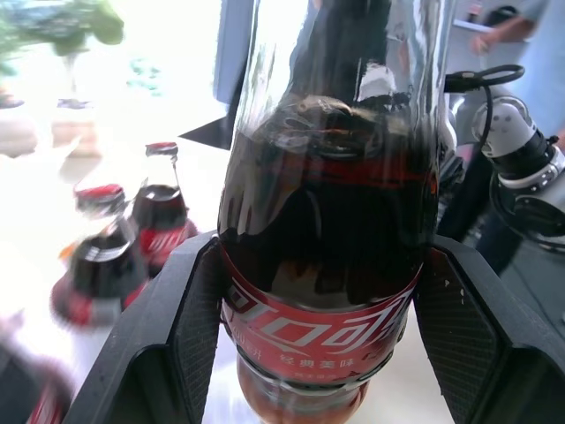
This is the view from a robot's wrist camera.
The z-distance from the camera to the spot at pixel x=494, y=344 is 2.4 in.
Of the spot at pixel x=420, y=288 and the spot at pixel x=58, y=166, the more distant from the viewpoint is the spot at pixel x=58, y=166.
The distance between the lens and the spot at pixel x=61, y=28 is 19.1 in.
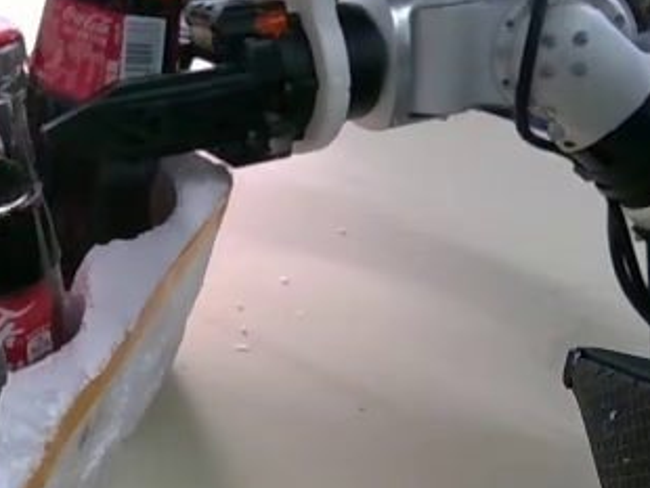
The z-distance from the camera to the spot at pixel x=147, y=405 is 12.9 in.
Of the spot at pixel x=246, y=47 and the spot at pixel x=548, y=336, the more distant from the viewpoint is the spot at pixel x=548, y=336.
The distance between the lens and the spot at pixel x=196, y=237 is 11.7 in.
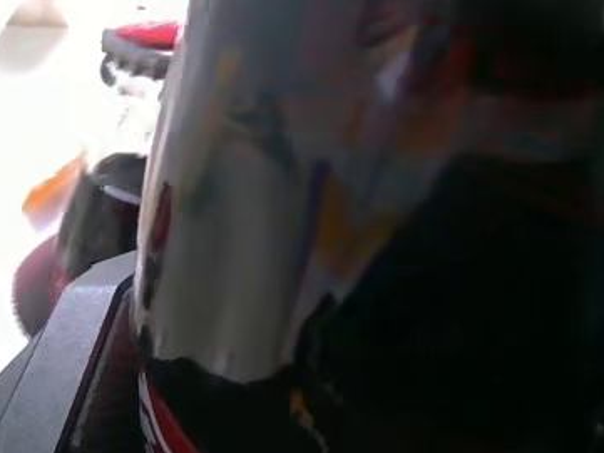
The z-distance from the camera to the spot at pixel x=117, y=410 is 2.7 in.
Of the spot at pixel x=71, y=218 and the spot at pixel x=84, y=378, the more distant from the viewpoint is the spot at pixel x=71, y=218.
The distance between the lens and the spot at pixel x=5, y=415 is 2.5 in.
